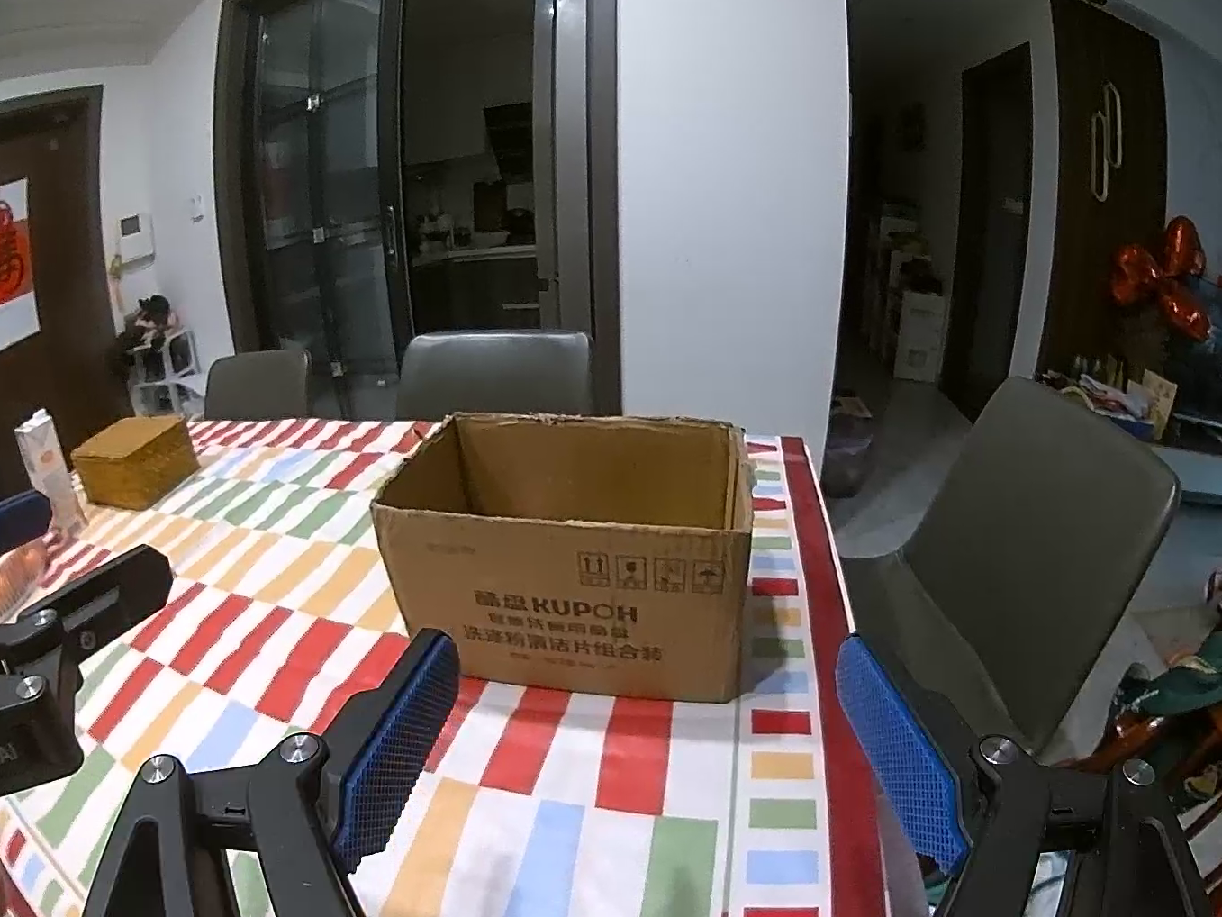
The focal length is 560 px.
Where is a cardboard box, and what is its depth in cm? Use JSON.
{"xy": [583, 555], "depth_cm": 30.5}
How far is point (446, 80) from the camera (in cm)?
290.4
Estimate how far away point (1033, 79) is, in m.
1.58
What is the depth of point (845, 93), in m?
1.09
